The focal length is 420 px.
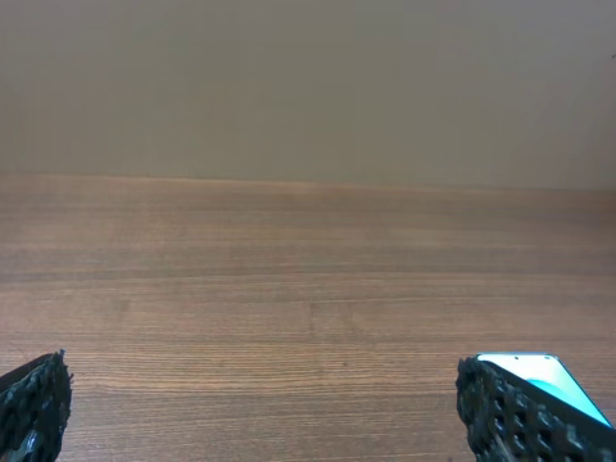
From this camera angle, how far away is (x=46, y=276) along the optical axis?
38.2cm

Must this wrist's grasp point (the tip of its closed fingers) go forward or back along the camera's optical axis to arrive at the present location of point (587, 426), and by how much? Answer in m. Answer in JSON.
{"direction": "back", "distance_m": 0.027}

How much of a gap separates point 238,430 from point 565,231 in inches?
20.20

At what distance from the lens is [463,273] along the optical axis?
0.46 metres

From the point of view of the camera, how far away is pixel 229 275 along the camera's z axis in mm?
417

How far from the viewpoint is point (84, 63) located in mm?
518

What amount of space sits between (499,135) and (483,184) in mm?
80

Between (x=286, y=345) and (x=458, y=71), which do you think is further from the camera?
(x=458, y=71)

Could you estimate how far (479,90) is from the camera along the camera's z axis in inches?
23.99

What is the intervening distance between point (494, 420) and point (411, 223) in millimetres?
477

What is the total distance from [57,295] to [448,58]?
0.56m

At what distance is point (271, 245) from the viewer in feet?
1.55

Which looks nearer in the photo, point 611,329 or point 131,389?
point 131,389

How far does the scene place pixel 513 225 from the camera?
1.903 feet

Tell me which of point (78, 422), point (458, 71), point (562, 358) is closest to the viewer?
point (78, 422)

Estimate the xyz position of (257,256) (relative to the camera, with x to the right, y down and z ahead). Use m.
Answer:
(-0.056, 0.027, 0.451)

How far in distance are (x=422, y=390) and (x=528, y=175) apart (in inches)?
19.85

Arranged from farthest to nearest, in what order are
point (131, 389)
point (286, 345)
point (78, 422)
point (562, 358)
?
point (562, 358) > point (286, 345) > point (131, 389) > point (78, 422)

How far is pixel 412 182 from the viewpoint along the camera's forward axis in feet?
2.20

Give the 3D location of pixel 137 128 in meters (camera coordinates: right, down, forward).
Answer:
(-0.241, -0.145, 0.570)

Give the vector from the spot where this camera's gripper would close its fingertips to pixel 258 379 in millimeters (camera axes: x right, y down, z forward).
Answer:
(-28, 77, 213)

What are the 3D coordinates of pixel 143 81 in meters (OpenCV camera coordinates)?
(-0.222, -0.201, 0.540)

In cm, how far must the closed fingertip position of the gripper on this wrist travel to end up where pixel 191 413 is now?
21.4

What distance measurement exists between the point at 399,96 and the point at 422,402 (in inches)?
16.91

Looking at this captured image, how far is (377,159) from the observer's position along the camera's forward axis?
64.4 cm

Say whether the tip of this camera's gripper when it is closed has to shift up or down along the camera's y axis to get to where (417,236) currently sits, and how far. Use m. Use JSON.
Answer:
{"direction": "up", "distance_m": 0.027}

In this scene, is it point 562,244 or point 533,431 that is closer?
point 533,431
